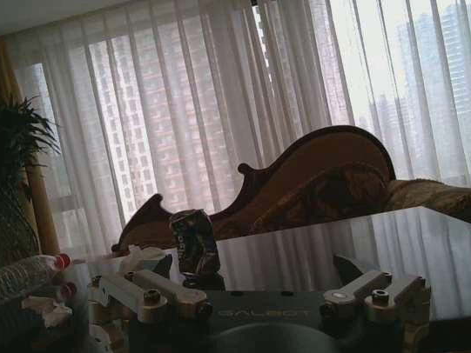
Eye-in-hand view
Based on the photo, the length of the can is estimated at 9.4 cm.
